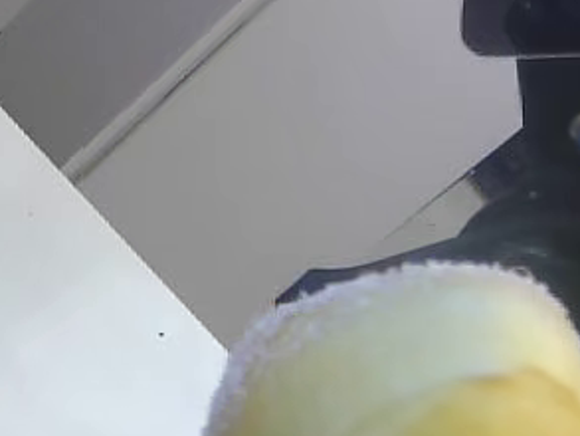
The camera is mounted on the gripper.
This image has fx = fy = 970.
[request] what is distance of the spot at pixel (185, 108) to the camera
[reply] Approximately 145.0 centimetres
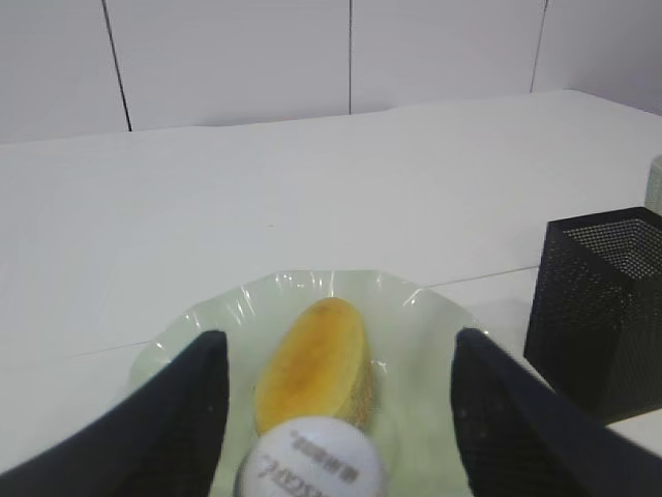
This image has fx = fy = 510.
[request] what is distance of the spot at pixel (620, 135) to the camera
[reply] Approximately 81.8 centimetres
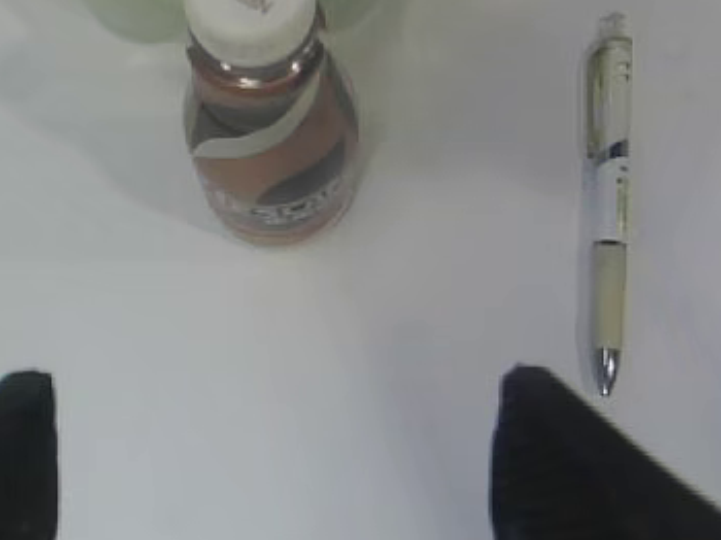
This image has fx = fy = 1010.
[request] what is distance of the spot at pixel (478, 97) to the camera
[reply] Approximately 40.5 centimetres
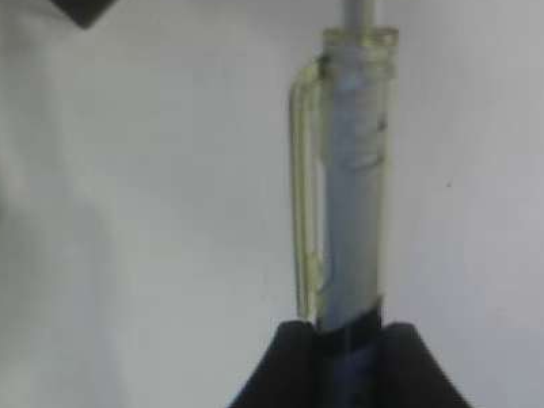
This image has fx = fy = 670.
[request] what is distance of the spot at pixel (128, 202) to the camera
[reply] Approximately 22.3 centimetres
